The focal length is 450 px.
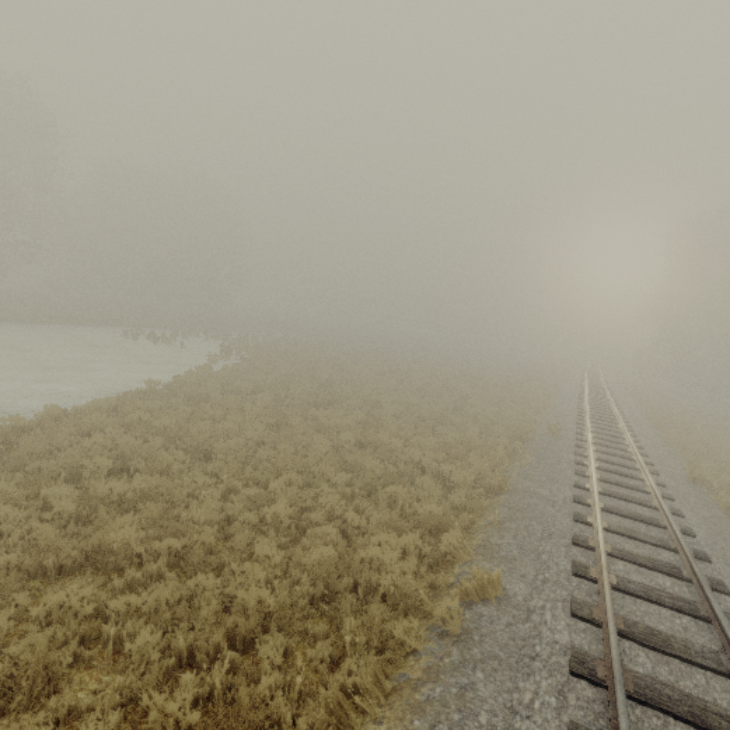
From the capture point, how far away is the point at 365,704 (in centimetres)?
513

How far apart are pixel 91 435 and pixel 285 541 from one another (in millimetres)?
6364

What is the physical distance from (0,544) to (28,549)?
1.00 metres

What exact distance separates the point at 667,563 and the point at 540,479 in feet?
14.4

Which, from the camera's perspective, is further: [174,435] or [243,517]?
[174,435]

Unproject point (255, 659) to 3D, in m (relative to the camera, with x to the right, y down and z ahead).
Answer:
(-1.39, 3.73, 5.97)

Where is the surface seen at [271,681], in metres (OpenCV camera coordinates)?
(-1.04, 3.52, 5.25)

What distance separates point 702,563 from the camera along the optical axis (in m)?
8.86

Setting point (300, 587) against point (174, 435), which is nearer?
point (300, 587)

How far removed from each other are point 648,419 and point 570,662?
2555 cm

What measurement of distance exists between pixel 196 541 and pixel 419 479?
5.65m

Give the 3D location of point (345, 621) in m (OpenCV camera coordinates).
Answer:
(-0.26, 3.42, 6.25)

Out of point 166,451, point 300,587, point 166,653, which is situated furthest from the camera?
point 166,451

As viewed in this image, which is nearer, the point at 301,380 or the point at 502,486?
the point at 502,486

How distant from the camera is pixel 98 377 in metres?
20.2

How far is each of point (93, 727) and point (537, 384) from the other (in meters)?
34.5

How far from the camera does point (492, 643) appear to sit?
607 centimetres

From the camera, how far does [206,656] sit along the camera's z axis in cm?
566

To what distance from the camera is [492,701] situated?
519 cm

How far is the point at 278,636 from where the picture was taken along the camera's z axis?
5.96 meters

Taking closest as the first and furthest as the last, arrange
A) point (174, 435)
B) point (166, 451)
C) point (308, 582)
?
point (308, 582) → point (166, 451) → point (174, 435)
